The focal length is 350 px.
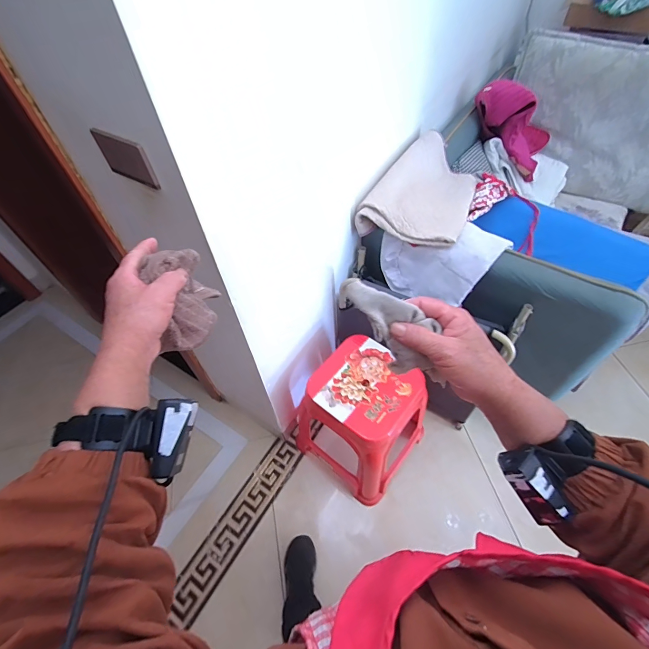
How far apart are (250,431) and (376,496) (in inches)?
22.13

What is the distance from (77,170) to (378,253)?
31.90 inches

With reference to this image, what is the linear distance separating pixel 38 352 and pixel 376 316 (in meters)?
1.987

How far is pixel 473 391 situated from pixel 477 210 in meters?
1.001

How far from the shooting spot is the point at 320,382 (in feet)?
3.527

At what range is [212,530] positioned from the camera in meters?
1.255

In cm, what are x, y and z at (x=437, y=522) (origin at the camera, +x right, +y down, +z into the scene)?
(43.8, 76.3, 135.9)

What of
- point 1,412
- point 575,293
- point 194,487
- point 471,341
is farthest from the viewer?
point 1,412

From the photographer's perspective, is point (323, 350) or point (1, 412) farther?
point (1, 412)

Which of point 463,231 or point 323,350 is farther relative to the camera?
point 323,350

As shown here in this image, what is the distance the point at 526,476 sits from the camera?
300 millimetres

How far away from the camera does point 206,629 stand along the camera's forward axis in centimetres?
107.1

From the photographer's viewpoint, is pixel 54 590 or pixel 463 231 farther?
pixel 463 231

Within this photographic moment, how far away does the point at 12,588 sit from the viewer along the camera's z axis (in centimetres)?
22.4

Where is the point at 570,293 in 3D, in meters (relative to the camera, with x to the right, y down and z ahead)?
(0.656, -0.083, 0.941)

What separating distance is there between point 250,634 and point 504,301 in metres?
1.289

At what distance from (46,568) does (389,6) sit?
3.656ft

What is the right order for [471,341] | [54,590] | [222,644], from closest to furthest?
[54,590] → [471,341] → [222,644]

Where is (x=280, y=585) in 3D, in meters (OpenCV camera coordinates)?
(-0.146, 0.865, 1.165)

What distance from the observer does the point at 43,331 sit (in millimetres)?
1751

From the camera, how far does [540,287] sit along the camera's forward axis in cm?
96.9

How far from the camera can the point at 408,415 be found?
3.642 ft

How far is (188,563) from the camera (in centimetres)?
118.5
